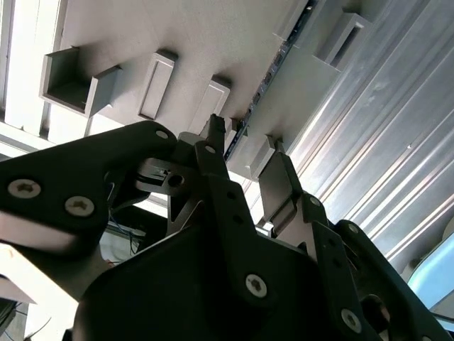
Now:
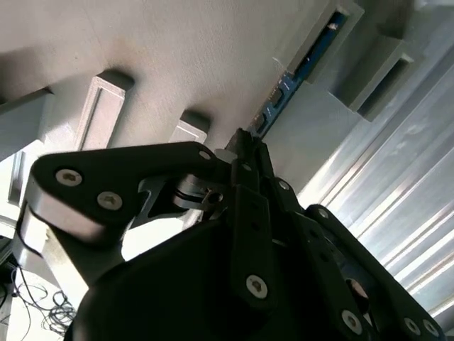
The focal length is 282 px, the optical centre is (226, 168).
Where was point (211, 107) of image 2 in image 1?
[232, 71]
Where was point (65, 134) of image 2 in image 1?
[130, 98]
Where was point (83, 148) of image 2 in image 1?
[142, 107]
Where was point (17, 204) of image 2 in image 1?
hidden
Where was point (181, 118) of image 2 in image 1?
[211, 79]
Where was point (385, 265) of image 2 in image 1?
[369, 200]
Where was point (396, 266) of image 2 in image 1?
[378, 201]
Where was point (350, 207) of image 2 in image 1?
[336, 149]
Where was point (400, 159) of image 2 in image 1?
[371, 109]
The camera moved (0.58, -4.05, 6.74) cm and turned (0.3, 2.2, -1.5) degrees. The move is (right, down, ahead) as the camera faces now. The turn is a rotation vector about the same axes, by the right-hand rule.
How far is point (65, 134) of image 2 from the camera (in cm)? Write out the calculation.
Match in image 1: (130, 98)
Lens distortion: small
Without the rotation = (130, 98) rotated by (-0.3, -2.2, 1.5) degrees = (120, 96)
Shift in x = 120 − 65 = 55 px
Pixels from centre = 120 − 226 = -106 px
Depth = (focal length × move right − pixels from centre × move ahead) ÷ shift = (282 × 0.58 − (-106) × 6.74) ÷ 55 = (163.56 − (-714.44)) ÷ 55 = 878 ÷ 55 = 16.0 cm
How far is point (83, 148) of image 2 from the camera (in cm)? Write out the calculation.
Match in image 1: (142, 107)
Lens distortion: small
Without the rotation = (142, 107) rotated by (-0.3, -2.2, 1.5) degrees = (132, 105)
Shift in x = 132 − 83 = 49 px
Pixels from centre = 132 − 226 = -94 px
Depth = (focal length × move right − pixels from centre × move ahead) ÷ shift = (282 × 0.58 − (-94) × 6.74) ÷ 49 = (163.56 − (-633.56)) ÷ 49 = 797.12 ÷ 49 = 16.3 cm
